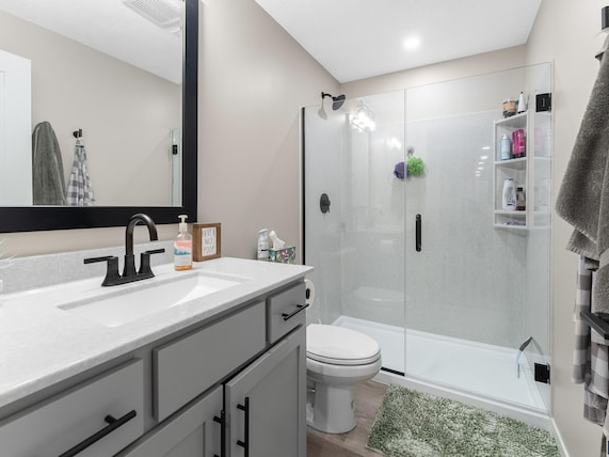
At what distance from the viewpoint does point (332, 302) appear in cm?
283

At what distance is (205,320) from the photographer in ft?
2.63

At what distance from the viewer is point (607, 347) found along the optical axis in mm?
714

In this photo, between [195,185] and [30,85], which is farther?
[195,185]

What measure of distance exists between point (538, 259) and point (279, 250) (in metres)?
1.65

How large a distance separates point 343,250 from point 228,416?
2.15m

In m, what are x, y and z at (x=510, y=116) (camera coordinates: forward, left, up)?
(2.17, -1.47, 0.80)

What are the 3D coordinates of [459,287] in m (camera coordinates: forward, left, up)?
(2.54, -1.29, -0.49)

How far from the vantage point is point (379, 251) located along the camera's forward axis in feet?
9.08

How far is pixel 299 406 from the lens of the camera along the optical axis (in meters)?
1.21

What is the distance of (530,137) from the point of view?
2.01m

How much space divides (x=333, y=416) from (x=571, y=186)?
4.93 feet

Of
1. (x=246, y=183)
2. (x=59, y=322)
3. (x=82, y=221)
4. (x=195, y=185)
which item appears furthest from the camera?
(x=246, y=183)

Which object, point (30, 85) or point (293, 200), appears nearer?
point (30, 85)

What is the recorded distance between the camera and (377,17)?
200 cm

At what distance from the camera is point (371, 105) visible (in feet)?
8.80

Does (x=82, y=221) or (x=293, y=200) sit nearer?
(x=82, y=221)

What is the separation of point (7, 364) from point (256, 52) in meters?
1.92

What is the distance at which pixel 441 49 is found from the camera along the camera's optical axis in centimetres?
241

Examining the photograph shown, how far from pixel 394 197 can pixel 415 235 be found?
38 cm

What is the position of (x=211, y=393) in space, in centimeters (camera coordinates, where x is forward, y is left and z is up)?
(81, 24, -43)

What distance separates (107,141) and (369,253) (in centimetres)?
218

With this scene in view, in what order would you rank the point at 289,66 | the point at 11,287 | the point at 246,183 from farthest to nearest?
the point at 289,66, the point at 246,183, the point at 11,287
